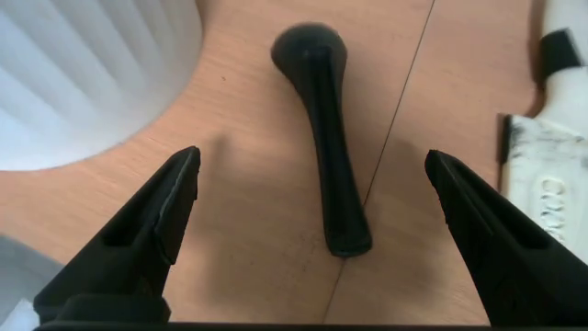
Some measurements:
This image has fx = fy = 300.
Question: What's the camera depth reading for point (468, 209) (centimeters)? Roughly is fine. Just the number.
Answer: 9

Question: What's the camera depth reading for point (165, 28) (centimeters)? Roughly is fine. Just the number.
Answer: 16

Question: What's the camera depth reading for point (123, 275) (centimeters)? Roughly is fine. Just the number.
Answer: 7

Question: What's the camera depth reading for point (123, 239) (centimeters)? Roughly is fine. Just the number.
Answer: 8

